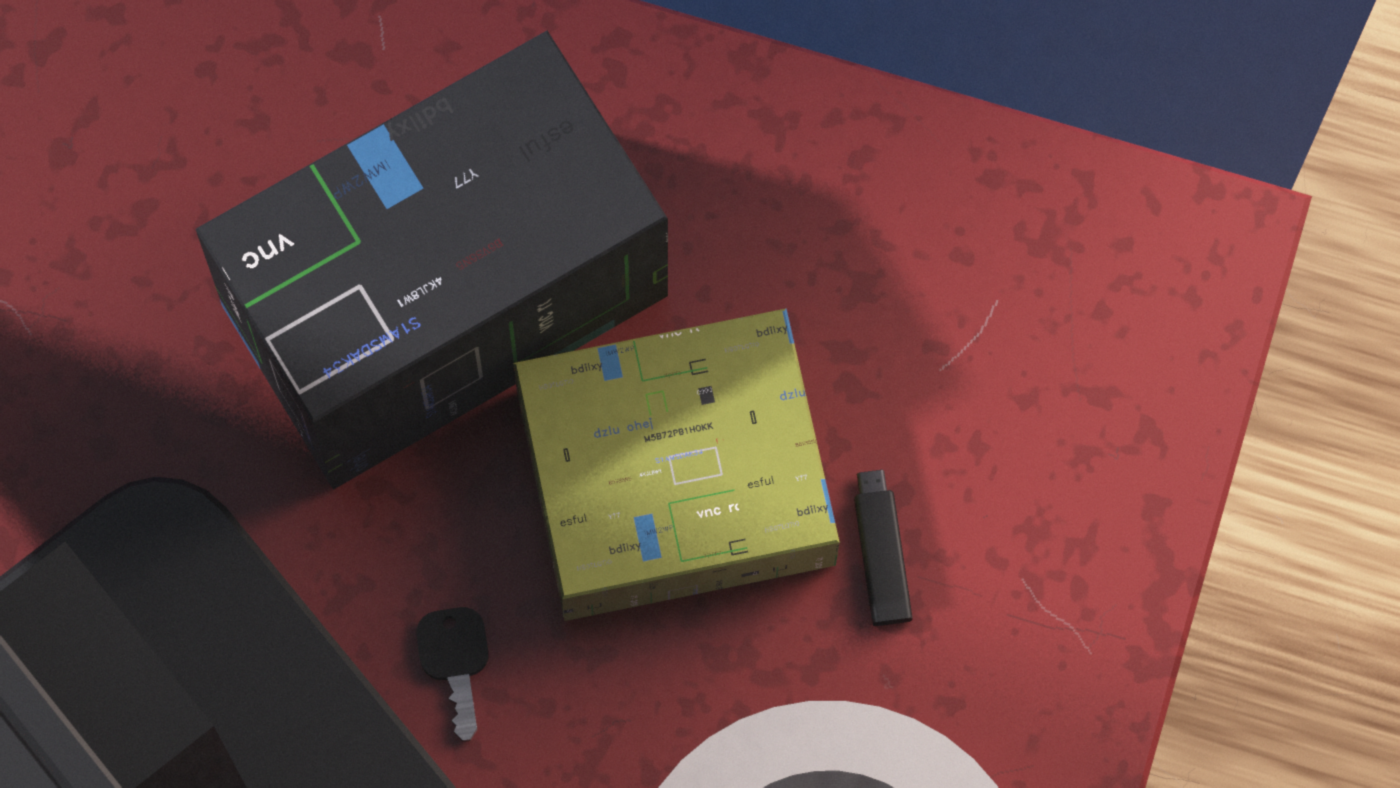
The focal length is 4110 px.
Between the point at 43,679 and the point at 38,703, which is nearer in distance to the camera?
the point at 38,703

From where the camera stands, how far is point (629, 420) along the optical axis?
1.198 meters

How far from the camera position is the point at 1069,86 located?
1.564 meters

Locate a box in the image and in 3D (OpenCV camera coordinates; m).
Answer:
(439, 258), at (-0.074, -0.038, 1.163)

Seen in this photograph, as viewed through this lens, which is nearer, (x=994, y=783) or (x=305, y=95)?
(x=994, y=783)

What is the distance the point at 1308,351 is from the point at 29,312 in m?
0.848

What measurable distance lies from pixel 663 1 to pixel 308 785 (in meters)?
0.509

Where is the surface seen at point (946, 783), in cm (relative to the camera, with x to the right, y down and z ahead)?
(6.9, 10.9, 115.0)

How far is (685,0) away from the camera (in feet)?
5.252

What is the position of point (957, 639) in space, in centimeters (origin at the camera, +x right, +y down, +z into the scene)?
(7.6, 7.2, 121.1)

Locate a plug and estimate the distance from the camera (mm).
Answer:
[882,550], 1212 mm

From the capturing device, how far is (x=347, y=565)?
1216 mm

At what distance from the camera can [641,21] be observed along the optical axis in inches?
49.78

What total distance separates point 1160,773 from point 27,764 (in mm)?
798

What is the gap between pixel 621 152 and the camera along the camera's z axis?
1.173m

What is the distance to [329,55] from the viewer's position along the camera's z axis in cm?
126.1

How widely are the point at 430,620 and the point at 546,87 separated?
16.1 centimetres

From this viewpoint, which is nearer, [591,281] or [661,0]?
[591,281]

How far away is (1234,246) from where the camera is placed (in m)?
1.246
